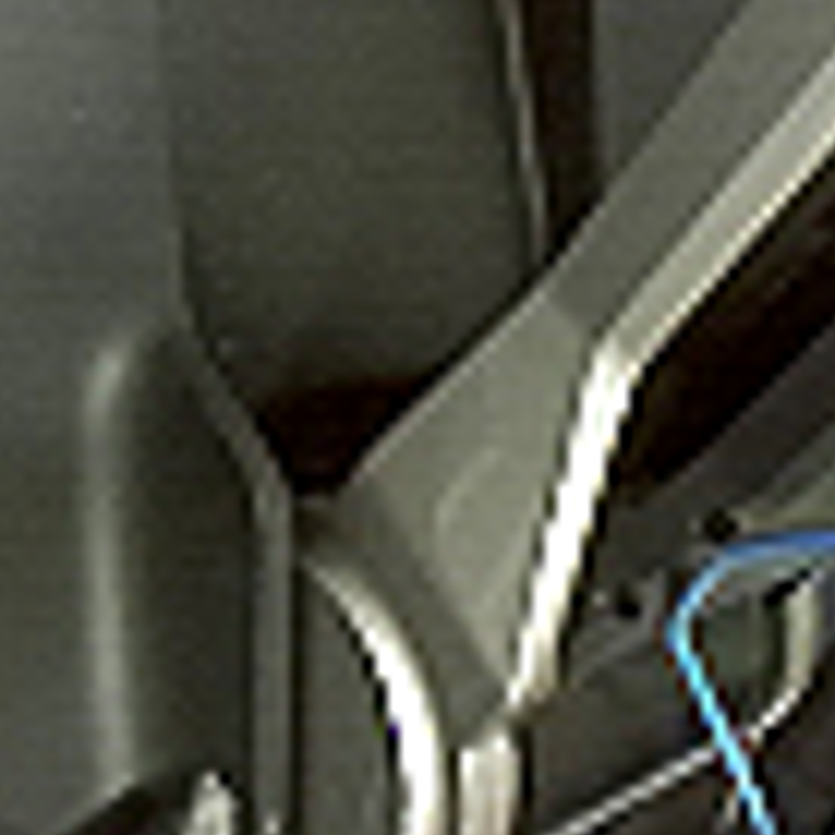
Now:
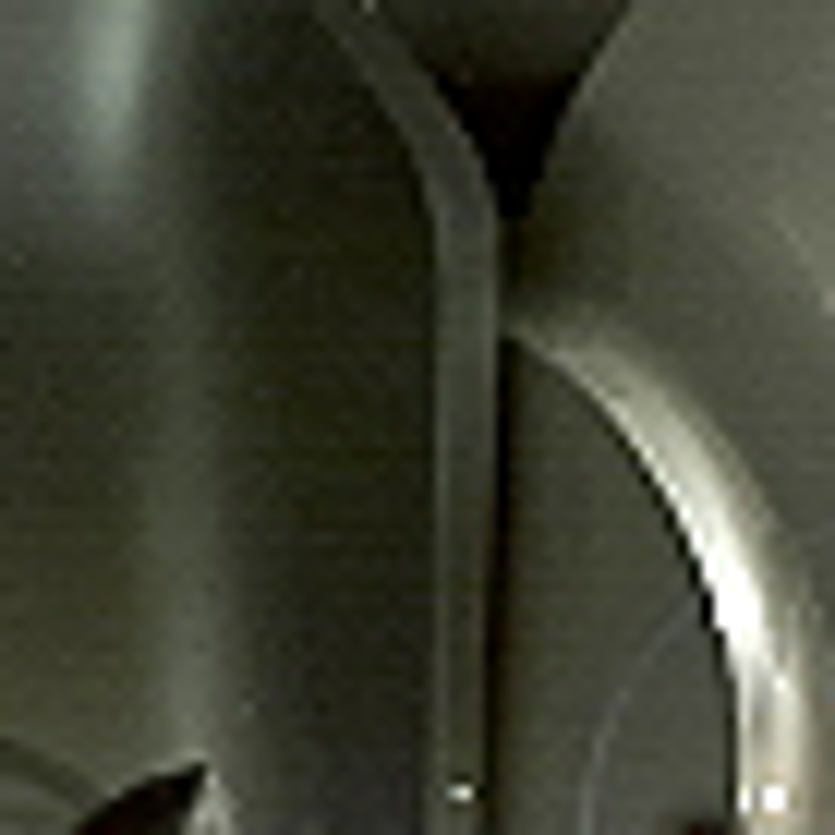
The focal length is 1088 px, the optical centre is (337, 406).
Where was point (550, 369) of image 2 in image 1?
[323, 589]
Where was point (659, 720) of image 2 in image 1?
[374, 781]
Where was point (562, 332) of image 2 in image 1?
[331, 569]
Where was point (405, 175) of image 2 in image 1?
[246, 493]
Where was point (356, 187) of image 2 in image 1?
[221, 495]
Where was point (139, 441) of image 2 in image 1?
[93, 625]
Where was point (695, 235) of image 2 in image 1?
[391, 530]
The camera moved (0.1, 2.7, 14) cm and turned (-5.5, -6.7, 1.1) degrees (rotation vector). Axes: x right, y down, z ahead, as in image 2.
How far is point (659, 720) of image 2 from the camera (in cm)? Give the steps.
Same point in image 1: (374, 781)
Lens distortion: small
Without the rotation = (374, 781) rotated by (5.5, 6.7, -1.1) degrees = (506, 669)
Shift in x = 506 - 659 = -153 px
Pixels from centre = 506 - 337 = 169 px
Depth = (focal length × move right - pixels from centre × move ahead) / shift = (1088 × 0.1 - 169 × 14) / (-153) = (108.8 - 2366) / (-153) = -2257.2 / (-153) = 14.8 cm
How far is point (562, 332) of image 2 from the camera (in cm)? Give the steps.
Same point in image 1: (331, 569)
Lens distortion: small
Without the rotation = (331, 569) rotated by (5.5, 6.7, -1.1) degrees = (460, 463)
Shift in y = 463 - 332 = 131 px
Pixels from centre = 463 - 406 = 57 px
Depth = (focal length × move down - pixels from centre × move ahead) / shift = (1088 × 2.7 - 57 × 14) / 131 = (2937.6 - 798) / 131 = 2139.6 / 131 = 16.3 cm
